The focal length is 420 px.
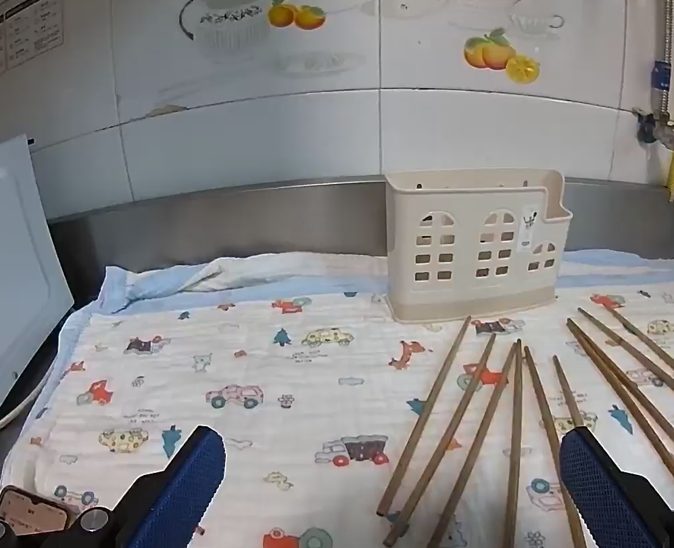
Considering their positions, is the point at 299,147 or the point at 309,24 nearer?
the point at 309,24

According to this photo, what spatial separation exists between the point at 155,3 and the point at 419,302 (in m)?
0.475

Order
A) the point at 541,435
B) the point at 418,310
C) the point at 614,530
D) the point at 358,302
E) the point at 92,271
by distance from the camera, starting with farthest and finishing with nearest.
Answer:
1. the point at 92,271
2. the point at 358,302
3. the point at 418,310
4. the point at 541,435
5. the point at 614,530

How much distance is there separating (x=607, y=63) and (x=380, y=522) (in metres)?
0.584

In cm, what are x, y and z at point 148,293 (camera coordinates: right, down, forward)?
(-24.5, 2.1, 50.1)

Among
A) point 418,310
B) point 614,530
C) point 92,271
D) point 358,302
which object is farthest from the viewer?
point 92,271

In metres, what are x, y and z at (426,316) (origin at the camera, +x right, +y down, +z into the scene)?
(0.091, 0.043, 0.418)

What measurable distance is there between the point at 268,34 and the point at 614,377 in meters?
0.513

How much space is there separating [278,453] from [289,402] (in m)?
0.054

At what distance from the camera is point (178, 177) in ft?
1.651

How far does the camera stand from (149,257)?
1.718 ft

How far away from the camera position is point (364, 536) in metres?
0.223

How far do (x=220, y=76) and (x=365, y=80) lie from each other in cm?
17.1

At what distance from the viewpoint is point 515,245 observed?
15.15 inches

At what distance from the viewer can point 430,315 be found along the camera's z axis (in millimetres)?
418

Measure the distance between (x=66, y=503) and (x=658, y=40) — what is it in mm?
849

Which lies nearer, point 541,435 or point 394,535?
point 394,535

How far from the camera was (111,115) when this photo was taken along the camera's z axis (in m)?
0.458

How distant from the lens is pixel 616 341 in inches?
14.09

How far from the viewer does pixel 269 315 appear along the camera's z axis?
45.0 centimetres

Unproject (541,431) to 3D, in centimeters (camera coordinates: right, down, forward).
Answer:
(15.7, 12.2, 27.9)

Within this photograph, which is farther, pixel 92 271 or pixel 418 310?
pixel 92 271

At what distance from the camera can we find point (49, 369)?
390 millimetres
